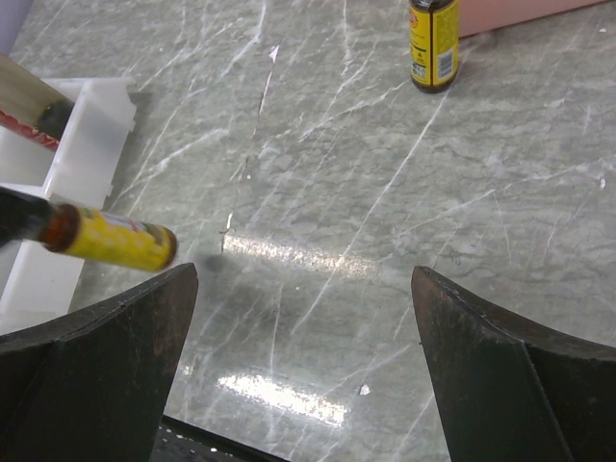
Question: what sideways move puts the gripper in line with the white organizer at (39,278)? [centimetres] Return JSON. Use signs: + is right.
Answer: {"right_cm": -28.8}

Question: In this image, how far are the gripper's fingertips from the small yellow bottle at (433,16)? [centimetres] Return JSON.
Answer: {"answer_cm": 25.2}

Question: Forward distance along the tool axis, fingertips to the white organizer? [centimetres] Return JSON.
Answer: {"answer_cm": 13.1}

